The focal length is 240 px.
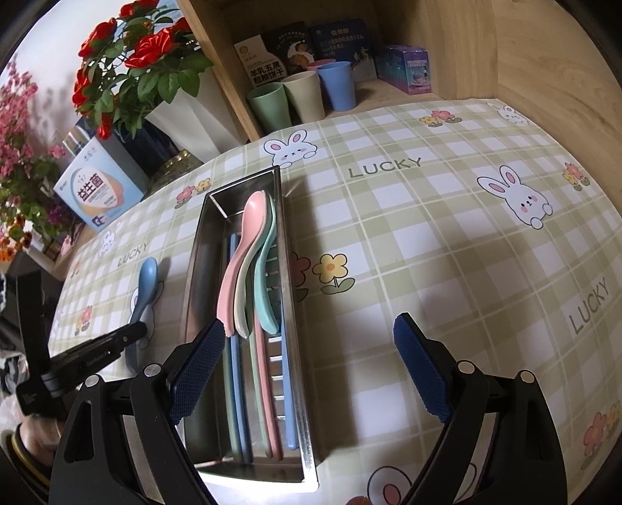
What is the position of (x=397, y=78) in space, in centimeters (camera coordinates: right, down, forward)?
(21.6, -42.7, 42.3)

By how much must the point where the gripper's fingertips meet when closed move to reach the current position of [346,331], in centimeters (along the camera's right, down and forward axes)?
(2.8, 1.7, 4.1)

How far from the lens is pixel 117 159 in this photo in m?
0.424

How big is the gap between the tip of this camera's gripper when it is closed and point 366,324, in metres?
0.059

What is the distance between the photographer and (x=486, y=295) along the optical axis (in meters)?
0.146

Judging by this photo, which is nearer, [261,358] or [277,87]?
[261,358]

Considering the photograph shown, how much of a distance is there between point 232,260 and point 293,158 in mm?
193

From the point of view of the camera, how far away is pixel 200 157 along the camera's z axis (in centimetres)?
43.1

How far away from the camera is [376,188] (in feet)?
0.794

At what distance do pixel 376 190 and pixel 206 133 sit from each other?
1.078 ft

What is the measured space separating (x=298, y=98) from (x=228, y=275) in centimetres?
36.9

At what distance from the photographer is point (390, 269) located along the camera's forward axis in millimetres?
186

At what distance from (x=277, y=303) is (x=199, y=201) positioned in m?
0.239

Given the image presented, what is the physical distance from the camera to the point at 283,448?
0.131 meters

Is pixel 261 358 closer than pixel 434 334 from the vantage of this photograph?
No

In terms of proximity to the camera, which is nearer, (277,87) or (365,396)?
(365,396)

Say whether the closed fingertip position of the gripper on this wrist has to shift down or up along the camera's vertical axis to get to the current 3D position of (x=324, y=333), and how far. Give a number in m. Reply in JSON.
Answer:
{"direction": "down", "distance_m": 0.021}

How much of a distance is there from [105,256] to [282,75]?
0.572 m

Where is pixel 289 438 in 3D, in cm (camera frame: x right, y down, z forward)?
(-1.2, 12.4, 13.0)

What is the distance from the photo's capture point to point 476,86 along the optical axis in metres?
0.301

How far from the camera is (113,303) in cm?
28.1

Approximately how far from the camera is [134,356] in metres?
0.213

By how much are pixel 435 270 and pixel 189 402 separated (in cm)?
18.3

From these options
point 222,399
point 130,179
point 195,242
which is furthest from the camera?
point 130,179

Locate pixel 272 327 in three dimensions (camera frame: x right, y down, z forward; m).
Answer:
(-0.027, 0.053, 0.179)

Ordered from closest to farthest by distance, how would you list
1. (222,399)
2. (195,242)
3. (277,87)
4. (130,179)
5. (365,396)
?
1. (365,396)
2. (222,399)
3. (195,242)
4. (277,87)
5. (130,179)

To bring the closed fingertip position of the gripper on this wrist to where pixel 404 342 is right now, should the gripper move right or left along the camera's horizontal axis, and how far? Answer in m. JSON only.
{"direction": "right", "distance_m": 0.044}
